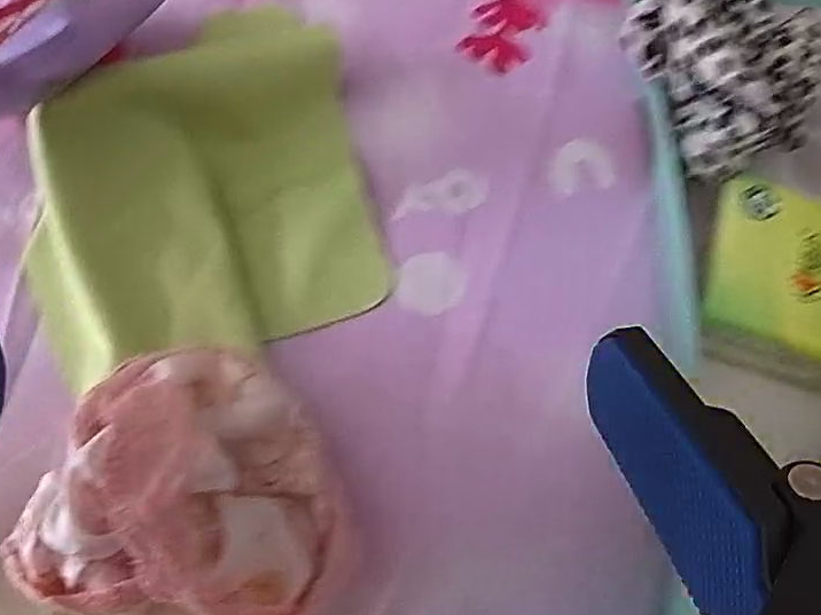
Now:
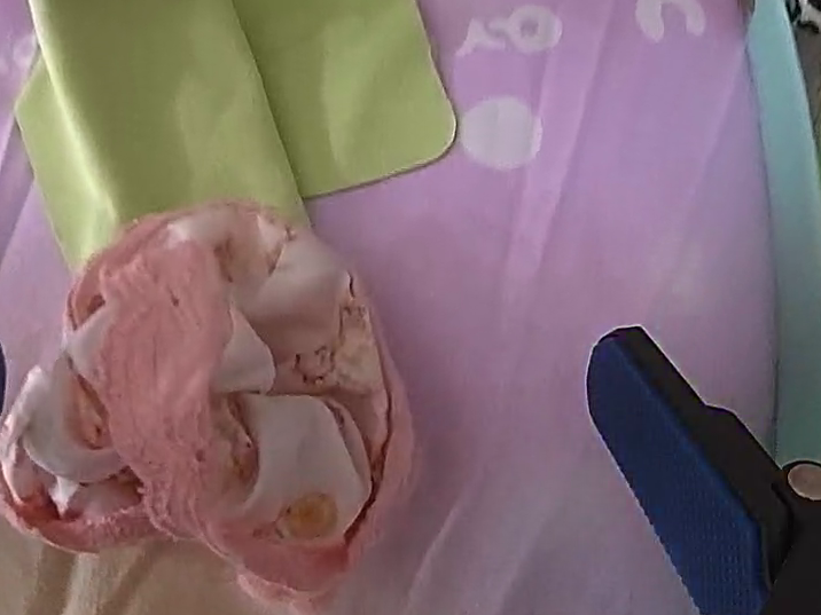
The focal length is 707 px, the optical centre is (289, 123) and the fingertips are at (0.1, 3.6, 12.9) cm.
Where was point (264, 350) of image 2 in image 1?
[229, 461]
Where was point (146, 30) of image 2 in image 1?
[133, 197]
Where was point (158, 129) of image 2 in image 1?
[145, 282]
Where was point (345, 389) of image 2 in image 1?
[294, 492]
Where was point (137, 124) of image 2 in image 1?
[126, 277]
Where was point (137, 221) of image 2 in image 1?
[128, 361]
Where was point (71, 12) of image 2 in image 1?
[71, 179]
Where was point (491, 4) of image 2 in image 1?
[425, 169]
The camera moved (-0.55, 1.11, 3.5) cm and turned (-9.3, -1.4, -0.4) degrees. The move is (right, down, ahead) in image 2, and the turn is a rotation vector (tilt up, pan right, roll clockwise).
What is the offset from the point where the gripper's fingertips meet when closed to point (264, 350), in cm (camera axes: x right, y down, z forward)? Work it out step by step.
Match in image 1: (229, 461)
Lens distortion: too large to triangulate
Estimated depth ≈ 9.9 cm
Right of the camera = (x − centre x) × depth / focal length = (264 − 289) × 9.9 / 707 = -0.4 cm
Down from the camera = (y − centre y) × depth / focal length = (350 − 123) × 9.9 / 707 = 3.2 cm
Offset = (right, down, depth) − fingertips = (-0.4, 3.2, 9.9) − (0.1, 3.6, 12.9) = (-0.5, -0.4, -3.0) cm
Between the fingers? maybe
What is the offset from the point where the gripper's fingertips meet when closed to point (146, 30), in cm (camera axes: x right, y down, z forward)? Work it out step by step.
Match in image 1: (133, 197)
Lens distortion: too large to triangulate
Estimated depth ≈ 16.1 cm
Right of the camera = (x − centre x) × depth / focal length = (146 − 289) × 16.1 / 707 = -3.3 cm
Down from the camera = (y − centre y) × depth / focal length = (30 − 123) × 16.1 / 707 = -2.1 cm
Offset = (right, down, depth) − fingertips = (-3.3, -2.1, 16.1) − (0.1, 3.6, 12.9) = (-3.4, -5.7, 3.2) cm
Between the fingers? no
